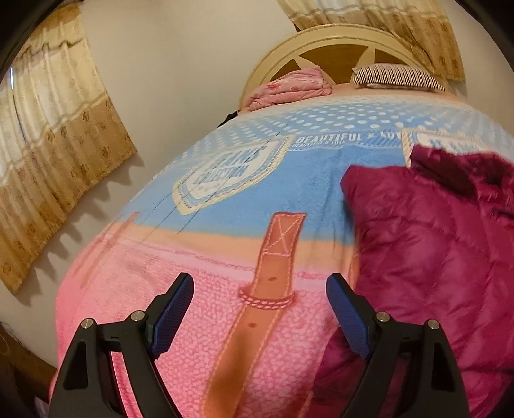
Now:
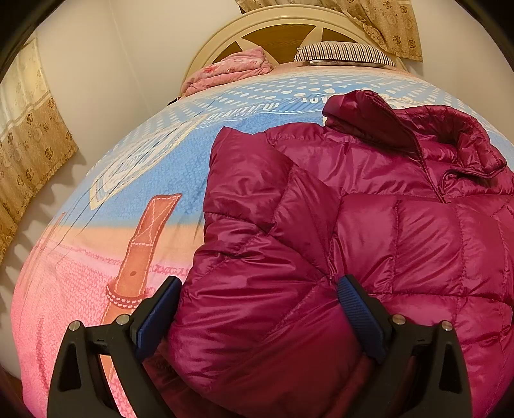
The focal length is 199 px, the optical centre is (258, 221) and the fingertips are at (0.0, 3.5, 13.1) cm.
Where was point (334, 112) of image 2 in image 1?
[421, 160]
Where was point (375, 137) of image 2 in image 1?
[450, 182]
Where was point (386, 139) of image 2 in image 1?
[457, 185]
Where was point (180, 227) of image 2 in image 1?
[317, 242]
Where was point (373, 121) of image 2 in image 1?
[450, 171]
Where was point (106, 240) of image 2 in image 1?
[222, 246]
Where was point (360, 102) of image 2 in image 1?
[443, 157]
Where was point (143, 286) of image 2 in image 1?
[288, 289]
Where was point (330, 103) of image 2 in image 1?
[417, 151]
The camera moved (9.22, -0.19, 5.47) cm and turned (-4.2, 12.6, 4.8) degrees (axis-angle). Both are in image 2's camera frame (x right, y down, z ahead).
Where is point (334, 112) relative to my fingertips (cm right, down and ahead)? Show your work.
Same point in image 1: (421, 160)
Lens distortion: too large to triangulate
Estimated depth ≈ 18.3 cm
Right of the camera ≈ 8.3 cm
Down from the camera ≈ -12.0 cm
From the fingertips = (right, down, depth) - fingertips = (8.3, -12.0, 18.3) - (0.0, 3.5, 13.1) = (8.3, -15.5, 5.2) cm
Would closing now pinch that exact spot? no
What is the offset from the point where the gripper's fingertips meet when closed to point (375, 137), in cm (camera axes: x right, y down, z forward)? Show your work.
Same point in image 1: (450, 182)
Lens distortion: too large to triangulate
Estimated depth ≈ 15.0 cm
Right of the camera ≈ 10.9 cm
Down from the camera ≈ -7.9 cm
From the fingertips = (right, down, depth) - fingertips = (10.9, -7.9, 15.0) - (0.0, 3.5, 13.1) = (10.9, -11.4, 1.9) cm
Would closing now pinch that exact spot? no
